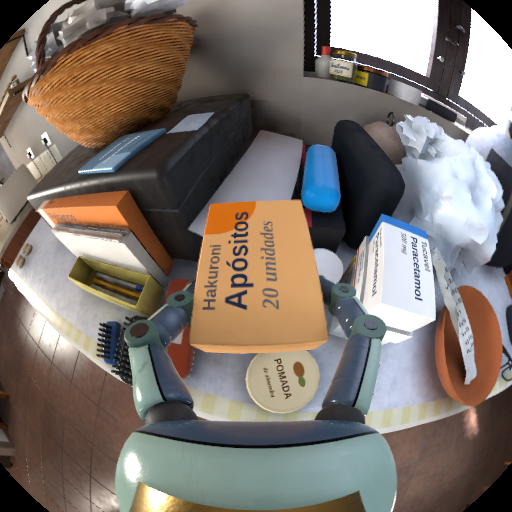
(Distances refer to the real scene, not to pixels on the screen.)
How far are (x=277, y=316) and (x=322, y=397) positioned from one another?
20.6cm

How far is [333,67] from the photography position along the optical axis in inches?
11.26

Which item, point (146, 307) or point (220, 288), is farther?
point (146, 307)

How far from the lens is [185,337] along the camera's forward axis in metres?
0.208

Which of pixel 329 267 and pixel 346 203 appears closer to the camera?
pixel 329 267

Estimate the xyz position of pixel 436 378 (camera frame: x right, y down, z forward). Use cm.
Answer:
(27.4, 18.6, 16.8)

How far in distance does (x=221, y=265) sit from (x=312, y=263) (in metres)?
0.038

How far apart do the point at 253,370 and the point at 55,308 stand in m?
0.439

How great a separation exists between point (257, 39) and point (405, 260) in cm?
51.9

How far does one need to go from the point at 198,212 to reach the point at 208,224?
17.2 cm

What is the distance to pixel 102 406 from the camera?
72.0 cm

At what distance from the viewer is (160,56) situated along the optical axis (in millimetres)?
159

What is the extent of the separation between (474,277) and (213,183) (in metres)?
0.580

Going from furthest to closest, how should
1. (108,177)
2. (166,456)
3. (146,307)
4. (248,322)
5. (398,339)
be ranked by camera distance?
(146,307)
(108,177)
(398,339)
(248,322)
(166,456)

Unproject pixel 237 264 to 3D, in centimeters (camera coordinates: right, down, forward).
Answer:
(-0.8, 0.4, 8.3)

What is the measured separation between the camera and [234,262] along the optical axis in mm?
83

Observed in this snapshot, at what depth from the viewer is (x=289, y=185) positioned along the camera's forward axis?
10.49 inches

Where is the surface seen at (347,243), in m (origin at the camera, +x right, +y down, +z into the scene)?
(0.146, -0.020, 0.292)

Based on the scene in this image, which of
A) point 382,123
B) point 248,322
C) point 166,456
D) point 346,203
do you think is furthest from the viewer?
point 382,123

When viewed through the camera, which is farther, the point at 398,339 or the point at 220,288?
the point at 398,339

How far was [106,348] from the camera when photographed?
0.214 m

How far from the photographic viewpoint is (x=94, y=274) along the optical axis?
0.302 m

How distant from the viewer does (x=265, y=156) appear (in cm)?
31.3
